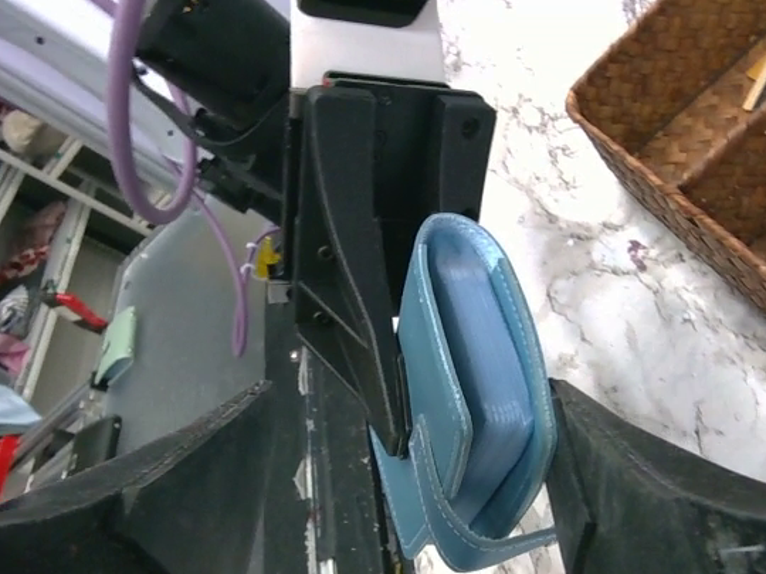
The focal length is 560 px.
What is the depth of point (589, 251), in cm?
36.2
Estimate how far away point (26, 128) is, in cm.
210.9
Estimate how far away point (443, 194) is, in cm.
20.1
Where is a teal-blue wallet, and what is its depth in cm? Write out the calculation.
Location: (468, 479)
Edges: (460, 570), (470, 220)
Span in pixels = √((470 − 460)² + (570 − 220)²) = 350 px
Actual span ≈ 10.1 cm
Depth = focal length × actual span ÷ span in pixels = 560 × 10.1 ÷ 350 = 16.2 cm
